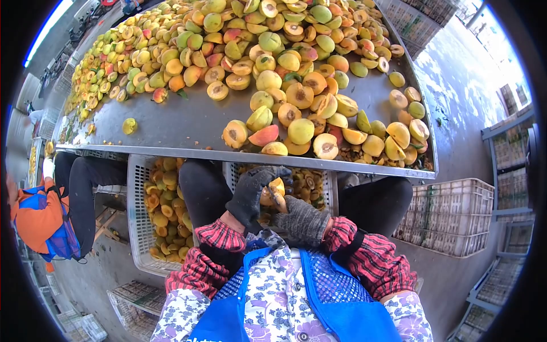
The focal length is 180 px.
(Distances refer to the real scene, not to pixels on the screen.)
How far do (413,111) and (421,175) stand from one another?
8.19 inches

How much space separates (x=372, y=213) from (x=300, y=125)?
33.5cm

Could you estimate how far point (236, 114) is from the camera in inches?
18.00

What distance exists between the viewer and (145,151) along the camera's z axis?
1.272ft

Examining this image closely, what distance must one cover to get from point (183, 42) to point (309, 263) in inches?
25.97

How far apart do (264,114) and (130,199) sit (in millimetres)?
653

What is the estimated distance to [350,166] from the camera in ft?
1.20

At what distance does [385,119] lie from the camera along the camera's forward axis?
0.45 meters

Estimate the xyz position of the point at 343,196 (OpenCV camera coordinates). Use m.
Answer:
(0.299, 0.118, 0.697)

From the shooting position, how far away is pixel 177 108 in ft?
1.56

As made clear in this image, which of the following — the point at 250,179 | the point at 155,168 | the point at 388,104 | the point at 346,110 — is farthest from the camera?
the point at 155,168

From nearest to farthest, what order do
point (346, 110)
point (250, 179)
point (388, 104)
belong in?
1. point (250, 179)
2. point (346, 110)
3. point (388, 104)

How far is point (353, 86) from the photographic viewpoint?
46.6 cm

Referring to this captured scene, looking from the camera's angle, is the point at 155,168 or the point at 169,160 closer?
the point at 169,160

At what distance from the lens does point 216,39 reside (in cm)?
40.6

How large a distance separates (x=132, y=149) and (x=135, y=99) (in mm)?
267

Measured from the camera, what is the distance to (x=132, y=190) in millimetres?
573

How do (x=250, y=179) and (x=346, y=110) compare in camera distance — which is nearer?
(x=250, y=179)

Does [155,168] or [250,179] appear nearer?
[250,179]

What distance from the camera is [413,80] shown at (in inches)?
16.98

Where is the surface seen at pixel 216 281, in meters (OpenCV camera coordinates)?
(-0.111, 0.221, 0.278)

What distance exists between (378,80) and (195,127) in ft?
2.01

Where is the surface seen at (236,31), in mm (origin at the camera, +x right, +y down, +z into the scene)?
(-109, -408, 399)
